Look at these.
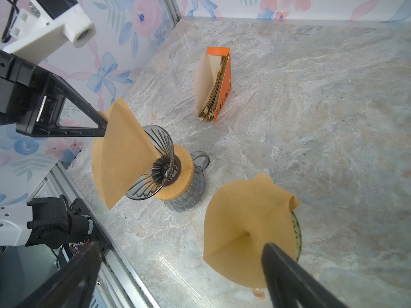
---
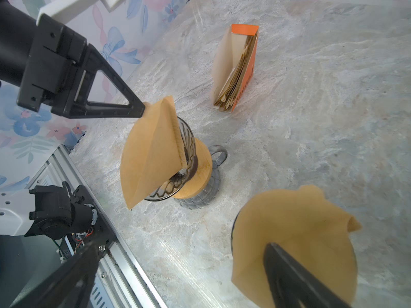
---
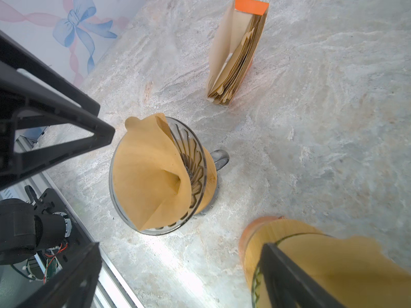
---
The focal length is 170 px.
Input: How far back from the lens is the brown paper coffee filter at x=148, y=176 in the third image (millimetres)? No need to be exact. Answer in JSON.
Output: {"value_mm": 196}
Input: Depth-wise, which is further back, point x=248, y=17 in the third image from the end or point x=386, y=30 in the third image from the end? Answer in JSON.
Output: {"value": "point x=248, y=17 in the third image from the end"}
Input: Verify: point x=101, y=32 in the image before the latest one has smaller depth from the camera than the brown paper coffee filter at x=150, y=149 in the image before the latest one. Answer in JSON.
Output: {"value": false}
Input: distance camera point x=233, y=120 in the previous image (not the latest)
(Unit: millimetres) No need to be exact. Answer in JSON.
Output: {"value_mm": 410}
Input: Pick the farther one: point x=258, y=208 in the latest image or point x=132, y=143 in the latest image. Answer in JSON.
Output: {"value": "point x=258, y=208 in the latest image"}
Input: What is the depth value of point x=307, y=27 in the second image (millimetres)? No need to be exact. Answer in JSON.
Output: {"value_mm": 444}
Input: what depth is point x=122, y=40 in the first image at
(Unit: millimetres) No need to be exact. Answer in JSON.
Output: {"value_mm": 603}
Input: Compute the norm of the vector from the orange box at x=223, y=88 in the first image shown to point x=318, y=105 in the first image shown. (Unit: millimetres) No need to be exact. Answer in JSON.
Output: {"value_mm": 203}
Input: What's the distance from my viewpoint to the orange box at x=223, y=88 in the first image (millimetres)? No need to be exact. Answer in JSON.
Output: {"value_mm": 414}
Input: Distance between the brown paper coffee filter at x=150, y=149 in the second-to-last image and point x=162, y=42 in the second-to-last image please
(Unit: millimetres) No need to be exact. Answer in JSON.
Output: {"value_mm": 554}
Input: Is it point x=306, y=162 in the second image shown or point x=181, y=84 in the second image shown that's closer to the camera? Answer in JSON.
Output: {"value": "point x=306, y=162 in the second image shown"}
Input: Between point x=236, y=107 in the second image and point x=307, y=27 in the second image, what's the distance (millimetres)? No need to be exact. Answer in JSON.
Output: {"value_mm": 245}
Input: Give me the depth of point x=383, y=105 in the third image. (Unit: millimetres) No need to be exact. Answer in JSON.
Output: {"value_mm": 327}
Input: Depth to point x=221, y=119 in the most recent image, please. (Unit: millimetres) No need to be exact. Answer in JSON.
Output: {"value_mm": 361}
